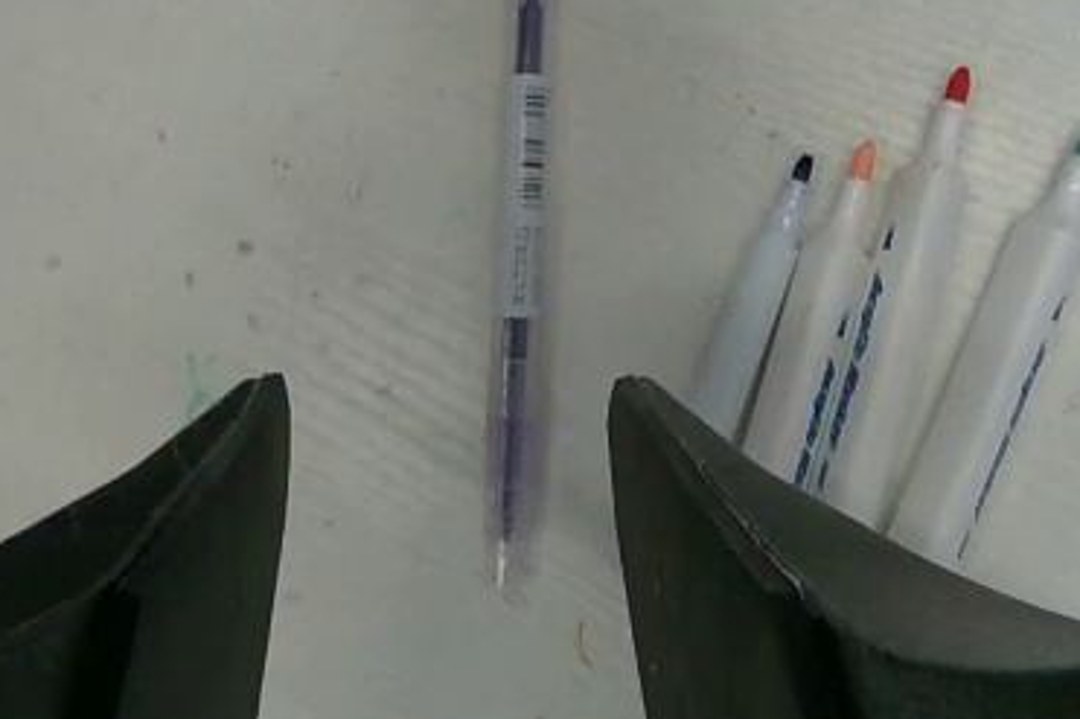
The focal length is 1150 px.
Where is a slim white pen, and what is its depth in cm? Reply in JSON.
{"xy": [746, 318], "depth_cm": 21.8}
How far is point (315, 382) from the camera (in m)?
0.247
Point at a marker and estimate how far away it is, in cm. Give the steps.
Pixel: (1026, 298)
Opposite edges: (973, 323), (1046, 353)
Size in the image = √((1046 − 973)² + (353 − 323)²) = 79 px
True size ≈ 1.3 cm
Distance = focal length × true size ÷ size in the image = 1150 × 1.3 ÷ 79 = 18.9 cm
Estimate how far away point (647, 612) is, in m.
0.120
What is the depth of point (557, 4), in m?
0.234
